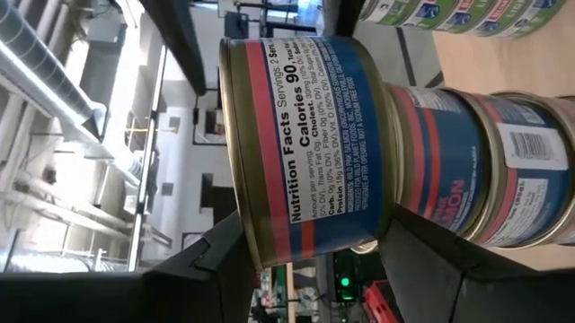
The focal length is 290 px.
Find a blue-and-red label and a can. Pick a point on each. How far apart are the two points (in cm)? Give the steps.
Blue-and-red label: at (446, 144), depth ~ 11.0 cm
Can: at (310, 135), depth ~ 8.0 cm
Difference in the image plane ~ 5.4 cm
Depth difference = 11.0 - 8.0 = 3.0 cm
Total distance = sqrt(difference in the image plane**2 + depth difference**2) = sqrt(5.4**2 + 3.0**2) = 6.2 cm
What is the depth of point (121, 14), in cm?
309.3
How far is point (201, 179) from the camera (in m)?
4.090
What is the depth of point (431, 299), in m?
0.068
